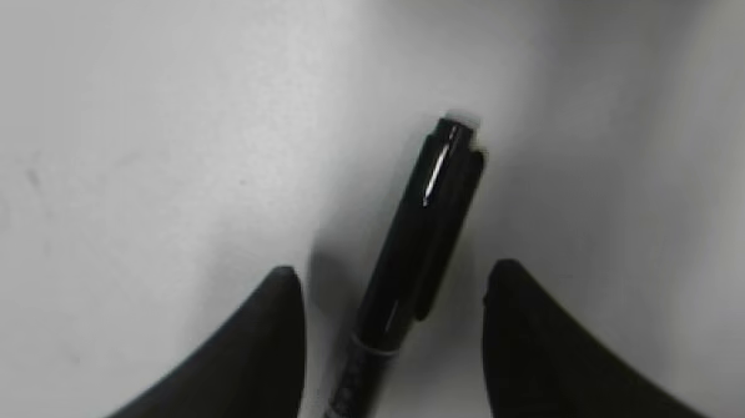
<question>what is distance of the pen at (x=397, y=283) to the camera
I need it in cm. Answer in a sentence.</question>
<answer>The pen at (x=397, y=283) sits about 12.5 cm away.</answer>
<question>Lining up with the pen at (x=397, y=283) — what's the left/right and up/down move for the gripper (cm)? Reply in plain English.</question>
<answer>0.0 cm to the right and 0.3 cm up to line up with the pen at (x=397, y=283).</answer>
